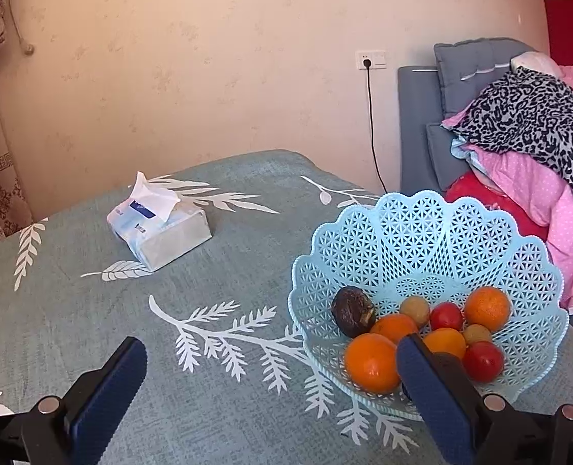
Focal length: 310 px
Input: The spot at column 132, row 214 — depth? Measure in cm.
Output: 36.1
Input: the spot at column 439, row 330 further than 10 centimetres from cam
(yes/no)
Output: Yes.
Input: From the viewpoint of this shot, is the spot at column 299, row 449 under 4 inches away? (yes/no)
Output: No.
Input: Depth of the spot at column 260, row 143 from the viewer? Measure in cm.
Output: 121.3
